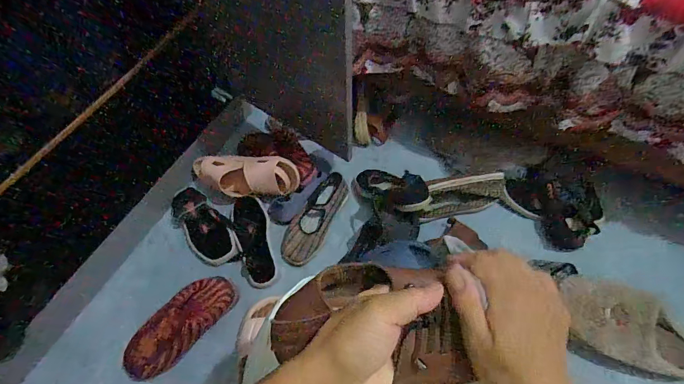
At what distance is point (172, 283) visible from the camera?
80.2 cm

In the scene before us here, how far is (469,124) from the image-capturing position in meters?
0.796

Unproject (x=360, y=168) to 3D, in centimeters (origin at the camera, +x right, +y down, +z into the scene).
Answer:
(4.7, -6.1, 91.2)

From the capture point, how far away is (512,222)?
0.829 m

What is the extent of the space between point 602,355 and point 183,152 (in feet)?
3.082

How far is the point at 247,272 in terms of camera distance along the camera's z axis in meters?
0.809

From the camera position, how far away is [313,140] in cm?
90.7

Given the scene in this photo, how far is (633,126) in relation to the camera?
0.645 m

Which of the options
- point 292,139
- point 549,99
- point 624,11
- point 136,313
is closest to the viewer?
point 624,11

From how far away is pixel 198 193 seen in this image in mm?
853

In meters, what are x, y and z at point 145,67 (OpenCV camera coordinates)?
(-0.397, -0.253, 0.716)

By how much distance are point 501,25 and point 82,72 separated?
72.7cm

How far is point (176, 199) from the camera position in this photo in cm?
84.3

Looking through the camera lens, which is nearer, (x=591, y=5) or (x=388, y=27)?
(x=591, y=5)

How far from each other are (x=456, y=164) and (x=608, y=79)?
0.328 m

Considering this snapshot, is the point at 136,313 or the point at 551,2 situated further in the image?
the point at 136,313

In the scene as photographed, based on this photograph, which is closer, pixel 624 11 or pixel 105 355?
pixel 624 11

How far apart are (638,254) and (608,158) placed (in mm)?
276

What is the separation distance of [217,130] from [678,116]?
0.912 metres

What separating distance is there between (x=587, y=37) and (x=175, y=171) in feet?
2.801

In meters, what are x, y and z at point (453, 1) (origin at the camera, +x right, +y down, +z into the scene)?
(0.201, -0.344, 0.639)

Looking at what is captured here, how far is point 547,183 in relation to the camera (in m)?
0.786

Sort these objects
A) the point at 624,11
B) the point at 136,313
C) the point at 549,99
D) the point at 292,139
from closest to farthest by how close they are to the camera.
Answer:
the point at 624,11 < the point at 549,99 < the point at 136,313 < the point at 292,139
